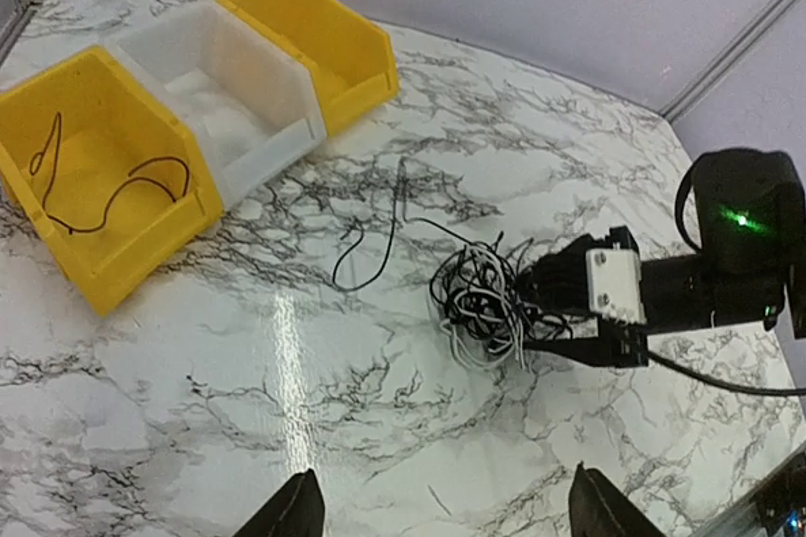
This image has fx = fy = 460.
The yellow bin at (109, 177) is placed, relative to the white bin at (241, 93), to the left in this shot.
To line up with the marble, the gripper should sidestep left.
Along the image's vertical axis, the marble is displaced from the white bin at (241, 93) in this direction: down.
